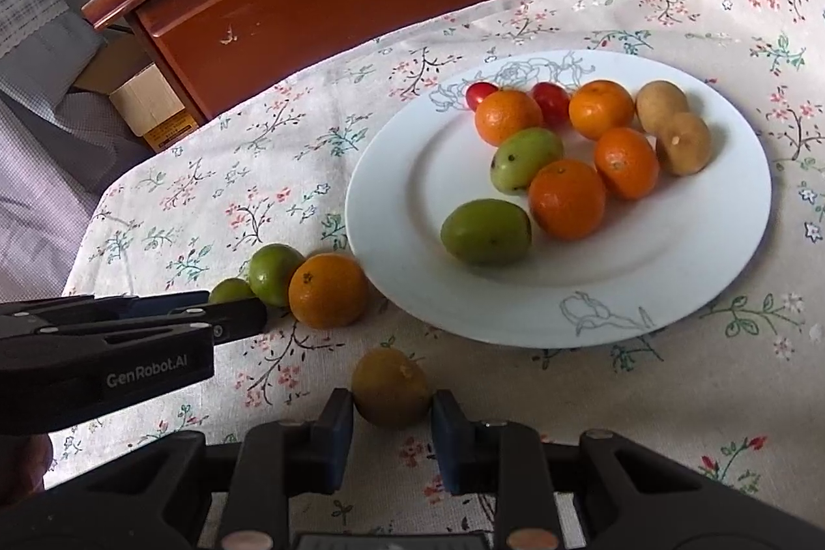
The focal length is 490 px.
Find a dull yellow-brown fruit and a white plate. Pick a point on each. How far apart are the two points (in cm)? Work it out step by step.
Dull yellow-brown fruit: at (390, 387), depth ≈ 14.0 cm
White plate: at (723, 253), depth ≈ 15.0 cm
Offset across the image ≈ 13.1 cm
Depth offset = 15.0 − 14.0 = 1.0 cm
Straight-line distance = √(offset across the image² + depth offset²) = √(13.1² + 1.0²) = 13.1 cm
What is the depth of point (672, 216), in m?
0.176
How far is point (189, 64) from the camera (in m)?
0.361
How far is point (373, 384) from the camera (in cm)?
14.1
